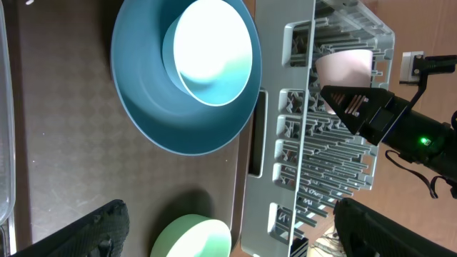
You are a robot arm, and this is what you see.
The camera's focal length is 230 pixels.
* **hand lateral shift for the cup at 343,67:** 162mm right
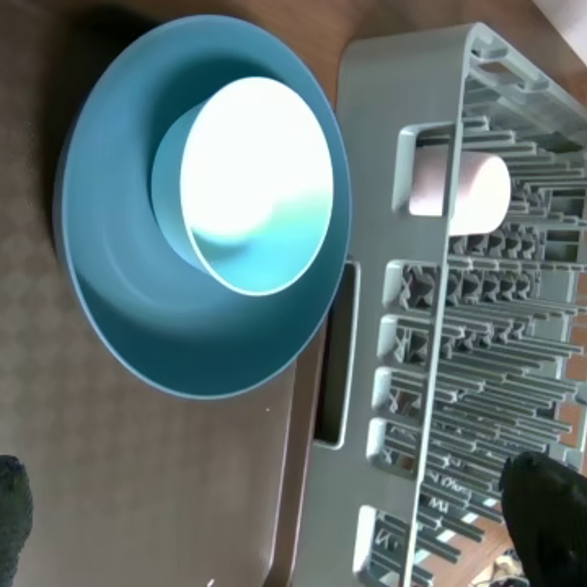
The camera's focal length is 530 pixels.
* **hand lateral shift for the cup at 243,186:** 12mm left
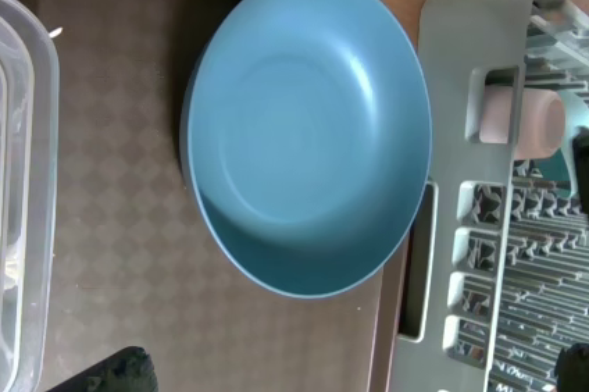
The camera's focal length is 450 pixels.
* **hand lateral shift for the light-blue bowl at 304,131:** 35mm left
